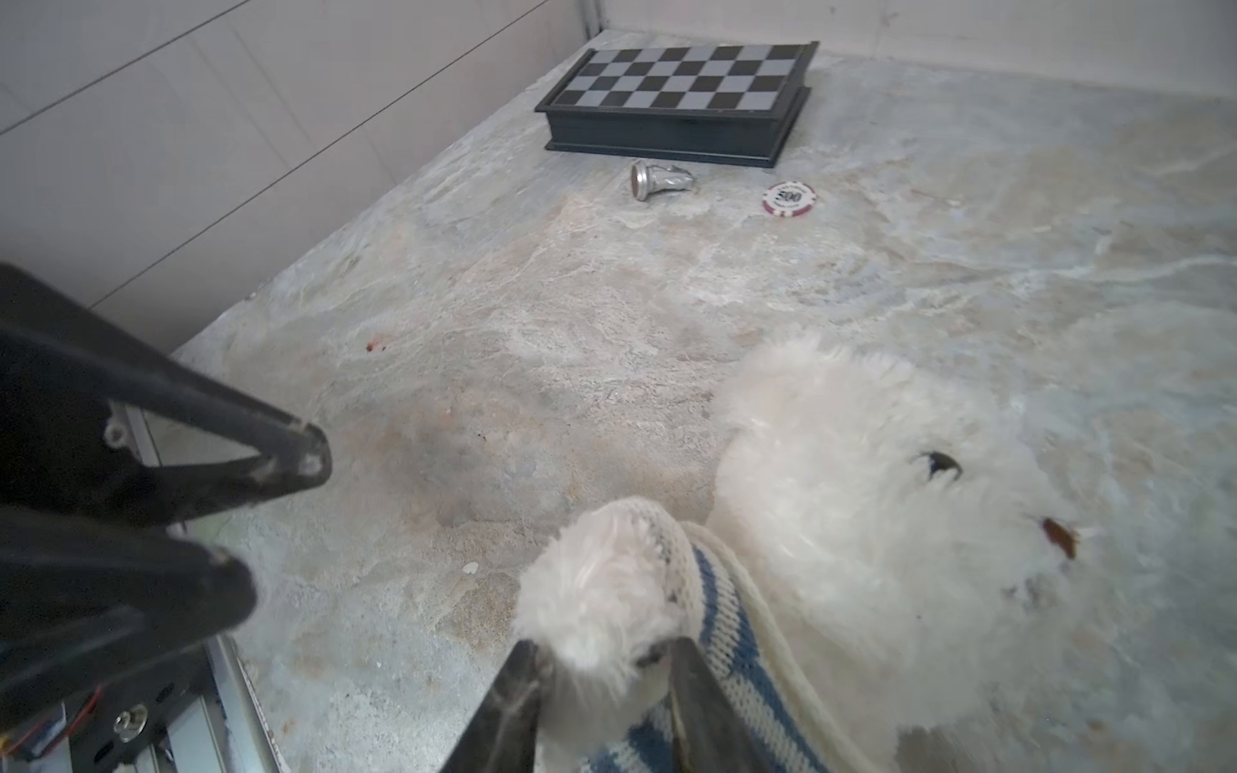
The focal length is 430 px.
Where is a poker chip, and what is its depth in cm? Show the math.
Pixel: (787, 198)
Edges: (762, 199), (815, 199)
Apparent size = 815 - 762 = 53 px
Actual size ~ 4.1 cm
Distance from the camera = focal length * actual size / apparent size = 430 * 4.1 / 53 = 33.3 cm
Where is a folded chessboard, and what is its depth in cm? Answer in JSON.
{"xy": [674, 95], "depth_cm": 40.8}
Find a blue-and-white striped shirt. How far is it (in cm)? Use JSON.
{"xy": [726, 623], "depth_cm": 10.4}
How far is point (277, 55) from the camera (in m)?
0.445
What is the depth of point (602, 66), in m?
0.469
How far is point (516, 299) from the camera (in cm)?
36.9
